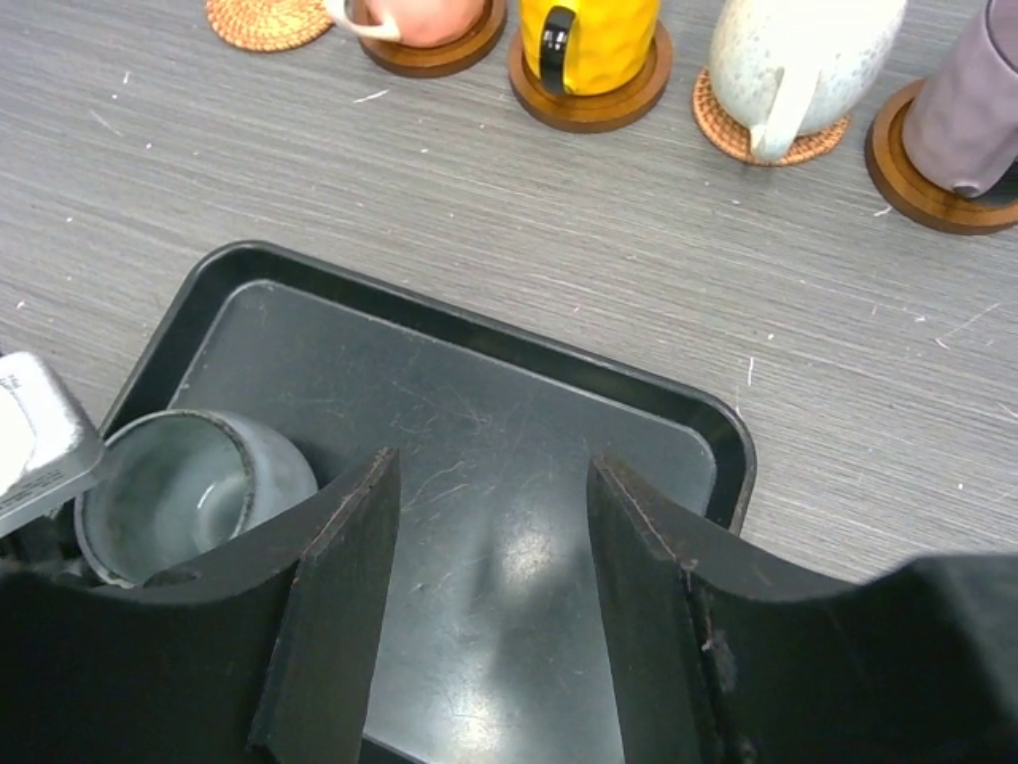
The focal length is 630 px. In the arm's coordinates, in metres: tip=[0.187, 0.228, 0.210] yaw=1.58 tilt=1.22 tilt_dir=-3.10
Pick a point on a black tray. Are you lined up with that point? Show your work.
Black tray: pixel (355, 365)
Going straight down, the gripper lands at: (528, 545)
Offset right in the image ≈ -0.101 m
Offset up in the image ≈ 0.105 m
Image right, in the arm's axes = (cos(yaw), sin(yaw)) = (cos(1.58), sin(1.58)) = (-0.009, 1.000)
Image up, in the arm's axes = (-sin(yaw), cos(yaw)) = (-1.000, -0.009)
Move = offset right · image right + offset up · image up = -0.101 · (-0.009, 1.000) + 0.105 · (-1.000, -0.009) = (-0.104, -0.102) m
New position = tip + move = (0.187, 0.228) + (-0.104, -0.102) = (0.083, 0.126) m
Length of the move = √((-0.104)² + (-0.102)²) = 0.146 m
Lined up (within 0.02 m)? 0.146 ≥ 0.02, so no
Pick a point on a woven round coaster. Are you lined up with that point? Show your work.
Woven round coaster: pixel (252, 31)
Going straight down, the gripper lands at: (528, 545)
Offset right in the image ≈ -0.194 m
Offset up in the image ≈ 0.364 m
Image right, in the arm's axes = (cos(yaw), sin(yaw)) = (cos(1.58), sin(1.58)) = (-0.009, 1.000)
Image up, in the arm's axes = (-sin(yaw), cos(yaw)) = (-1.000, -0.009)
Move = offset right · image right + offset up · image up = -0.194 · (-0.009, 1.000) + 0.364 · (-1.000, -0.009) = (-0.362, -0.197) m
New position = tip + move = (0.187, 0.228) + (-0.362, -0.197) = (-0.175, 0.031) m
Length of the move = √((-0.362)² + (-0.197)²) = 0.412 m
Lined up (within 0.02 m)? 0.412 ≥ 0.02, so no
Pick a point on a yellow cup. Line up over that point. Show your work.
Yellow cup: pixel (584, 46)
Going straight down, the gripper lands at: (528, 545)
Offset right in the image ≈ 0.041 m
Offset up in the image ≈ 0.276 m
Image right, in the arm's axes = (cos(yaw), sin(yaw)) = (cos(1.58), sin(1.58)) = (-0.009, 1.000)
Image up, in the arm's axes = (-sin(yaw), cos(yaw)) = (-1.000, -0.009)
Move = offset right · image right + offset up · image up = 0.041 · (-0.009, 1.000) + 0.276 · (-1.000, -0.009) = (-0.276, 0.039) m
New position = tip + move = (0.187, 0.228) + (-0.276, 0.039) = (-0.089, 0.267) m
Length of the move = √((-0.276)² + 0.039²) = 0.279 m
Lined up to begin with (within 0.02 m)? 0.279 ≥ 0.02, so no
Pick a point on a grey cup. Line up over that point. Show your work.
Grey cup: pixel (959, 136)
Going straight down, the gripper lands at: (528, 545)
Offset right in the image ≈ 0.240 m
Offset up in the image ≈ 0.208 m
Image right, in the arm's axes = (cos(yaw), sin(yaw)) = (cos(1.58), sin(1.58)) = (-0.009, 1.000)
Image up, in the arm's axes = (-sin(yaw), cos(yaw)) = (-1.000, -0.009)
Move = offset right · image right + offset up · image up = 0.240 · (-0.009, 1.000) + 0.208 · (-1.000, -0.009) = (-0.210, 0.238) m
New position = tip + move = (0.187, 0.228) + (-0.210, 0.238) = (-0.023, 0.466) m
Length of the move = √((-0.210)² + 0.238²) = 0.317 m
Lined up to begin with (within 0.02 m)? 0.317 ≥ 0.02, so no
